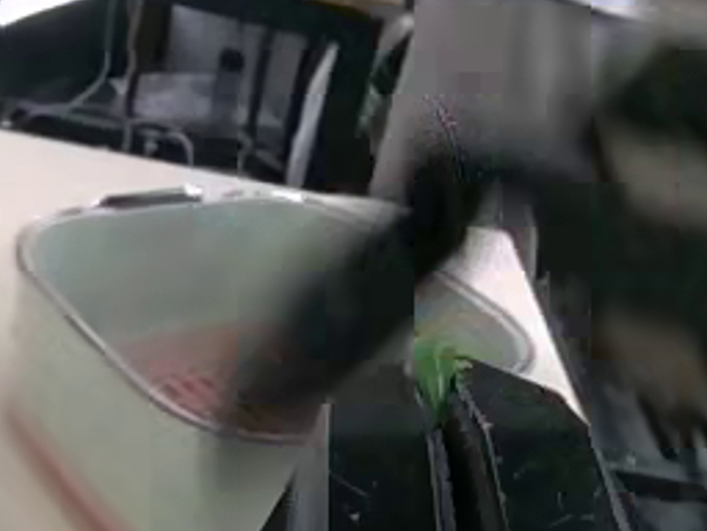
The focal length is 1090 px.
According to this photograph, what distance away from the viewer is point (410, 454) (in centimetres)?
7.5

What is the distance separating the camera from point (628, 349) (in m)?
0.185

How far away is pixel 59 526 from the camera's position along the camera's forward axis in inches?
13.45

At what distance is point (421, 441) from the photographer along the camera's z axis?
7.7 centimetres

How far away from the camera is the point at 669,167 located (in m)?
0.180

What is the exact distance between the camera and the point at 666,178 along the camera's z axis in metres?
0.180

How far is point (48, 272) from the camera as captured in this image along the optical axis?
36.7cm
